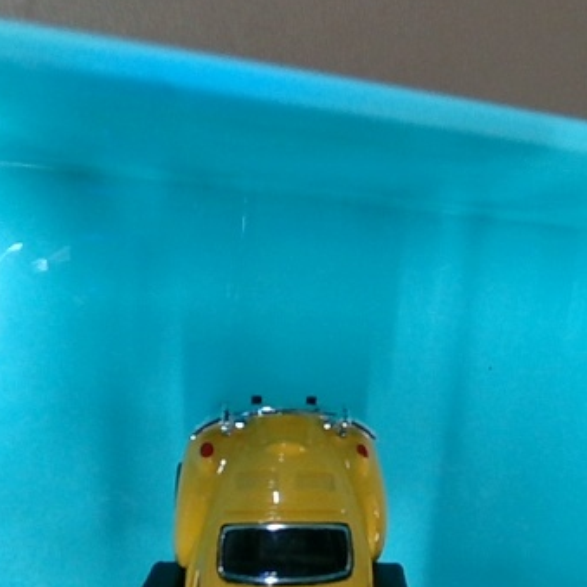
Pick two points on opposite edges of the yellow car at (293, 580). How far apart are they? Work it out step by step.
Actual size: about 3.7 cm
Edges: (186, 580), (371, 580)
Apparent size = 371 - 186 = 185 px
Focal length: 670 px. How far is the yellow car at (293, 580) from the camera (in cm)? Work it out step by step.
Distance from the camera = focal length * actual size / apparent size = 670 * 3.7 / 185 = 13.4 cm
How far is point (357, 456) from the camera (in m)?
0.149
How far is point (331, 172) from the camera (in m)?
0.143
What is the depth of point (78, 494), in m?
0.182
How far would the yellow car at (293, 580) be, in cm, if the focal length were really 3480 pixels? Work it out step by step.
Distance from the camera = focal length * actual size / apparent size = 3480 * 3.7 / 185 = 69.6 cm
